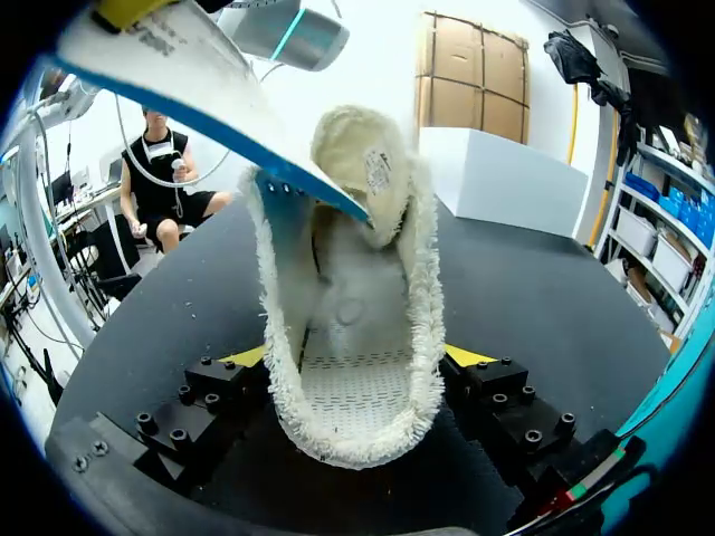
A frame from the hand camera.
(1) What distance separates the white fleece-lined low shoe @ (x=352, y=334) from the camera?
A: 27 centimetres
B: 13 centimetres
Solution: B
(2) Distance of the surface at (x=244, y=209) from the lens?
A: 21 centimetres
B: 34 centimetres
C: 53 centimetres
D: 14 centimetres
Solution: B
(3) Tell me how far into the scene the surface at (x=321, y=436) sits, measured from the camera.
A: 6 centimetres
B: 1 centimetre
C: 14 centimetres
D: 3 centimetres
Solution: A
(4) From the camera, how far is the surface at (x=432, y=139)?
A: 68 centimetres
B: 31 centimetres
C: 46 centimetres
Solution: C
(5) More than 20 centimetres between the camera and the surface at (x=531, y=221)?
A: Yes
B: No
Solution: A
